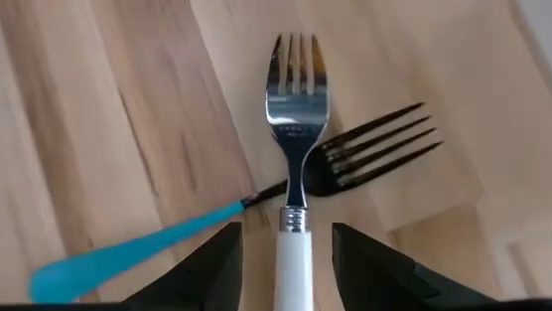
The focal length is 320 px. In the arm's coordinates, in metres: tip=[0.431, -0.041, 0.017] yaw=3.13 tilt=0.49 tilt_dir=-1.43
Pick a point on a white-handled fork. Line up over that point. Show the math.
White-handled fork: pixel (293, 268)
Spot straight below the gripper: (289, 233)
Gap right in the picture ≈ 0.001 m
Gap up in the picture ≈ -0.014 m
Picture right, in the arm's axes = (cos(yaw), sin(yaw)) = (cos(3.13), sin(3.13)) = (-1.000, 0.012)
Picture up, in the arm's axes = (-sin(yaw), cos(yaw)) = (-0.012, -1.000)
Move = gap right × picture right + gap up × picture up = 0.001 × (-1.000, 0.012) + (-0.014) × (-0.012, -1.000) = (-0.001, 0.014) m
New position = tip + move = (0.431, -0.041) + (-0.001, 0.014) = (0.430, -0.027) m
Distance to move = √((-0.001)² + 0.014²) = 0.014 m
Lined up before the move (within 0.02 m)? 0.014 < 0.02, so yes
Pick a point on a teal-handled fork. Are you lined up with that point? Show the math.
Teal-handled fork: pixel (134, 255)
Spot straight below the gripper: (289, 233)
Gap right in the picture ≈ -0.065 m
Gap up in the picture ≈ -0.011 m
Picture right, in the arm's axes = (cos(yaw), sin(yaw)) = (cos(3.13), sin(3.13)) = (-1.000, 0.012)
Picture up, in the arm's axes = (-sin(yaw), cos(yaw)) = (-0.012, -1.000)
Move = gap right × picture right + gap up × picture up = -0.065 × (-1.000, 0.012) + (-0.011) × (-0.012, -1.000) = (0.065, 0.010) m
New position = tip + move = (0.431, -0.041) + (0.065, 0.010) = (0.496, -0.031) m
Distance to move = √(0.065² + 0.010²) = 0.066 m
Lined up (within 0.02 m)? 0.066 ≥ 0.02, so no
